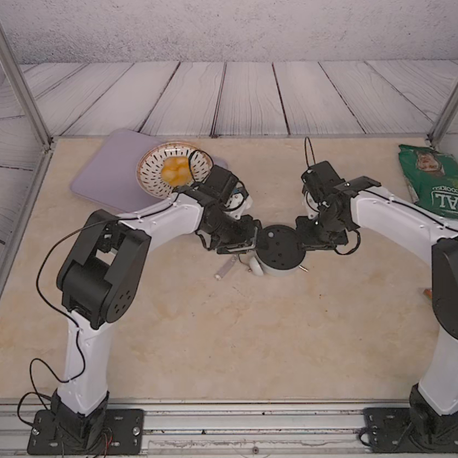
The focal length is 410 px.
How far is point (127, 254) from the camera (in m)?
0.54
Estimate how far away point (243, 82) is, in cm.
112.3
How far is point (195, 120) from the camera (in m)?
1.23
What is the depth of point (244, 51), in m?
1.05
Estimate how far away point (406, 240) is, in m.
0.58
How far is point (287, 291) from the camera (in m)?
0.92
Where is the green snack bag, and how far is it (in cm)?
(439, 185), 106.0 cm
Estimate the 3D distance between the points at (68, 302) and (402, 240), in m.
0.47
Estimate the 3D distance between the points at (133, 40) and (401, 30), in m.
0.66
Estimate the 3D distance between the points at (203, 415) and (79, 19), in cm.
90.2
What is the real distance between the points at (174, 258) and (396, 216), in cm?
54.5
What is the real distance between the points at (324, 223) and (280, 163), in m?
0.40
